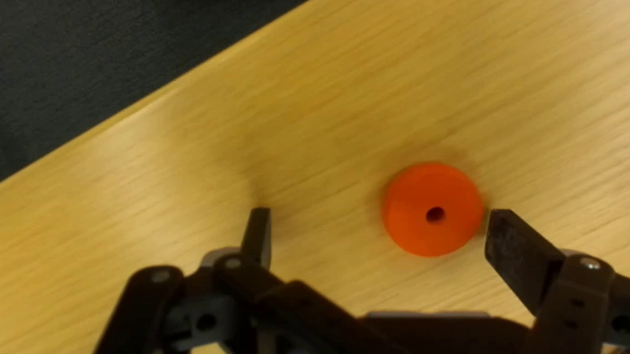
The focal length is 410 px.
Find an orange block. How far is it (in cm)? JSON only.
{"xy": [418, 197], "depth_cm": 15.2}
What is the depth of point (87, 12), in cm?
112.5
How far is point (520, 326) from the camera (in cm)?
9.3
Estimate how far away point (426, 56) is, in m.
0.143
